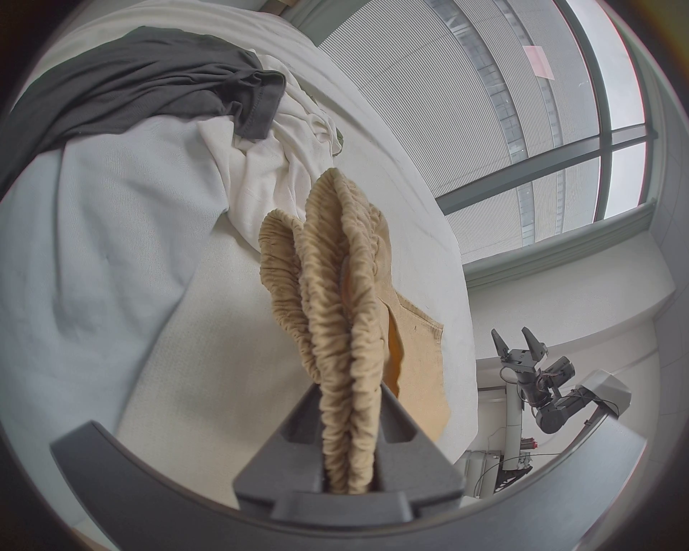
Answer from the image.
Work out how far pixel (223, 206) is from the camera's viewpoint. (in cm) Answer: It's roughly 11.7 cm from the lens.
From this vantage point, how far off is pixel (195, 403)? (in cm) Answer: Close to 8.7 cm.
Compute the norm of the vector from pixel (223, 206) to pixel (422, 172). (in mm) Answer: About 1388 mm.
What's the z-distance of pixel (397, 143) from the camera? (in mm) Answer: 752 mm or so.
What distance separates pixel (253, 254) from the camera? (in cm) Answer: 15.1 cm.
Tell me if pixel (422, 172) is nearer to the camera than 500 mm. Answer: No
